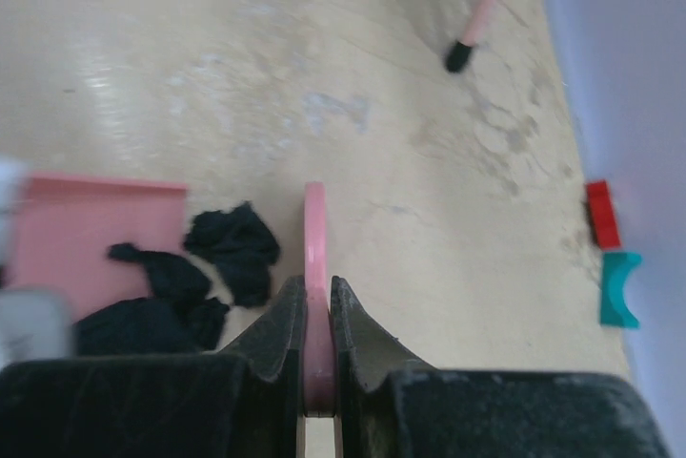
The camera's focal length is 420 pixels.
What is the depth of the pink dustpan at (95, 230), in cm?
24.5
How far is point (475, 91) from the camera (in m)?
0.37
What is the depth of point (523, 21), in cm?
40.3
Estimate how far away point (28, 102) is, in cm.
23.1
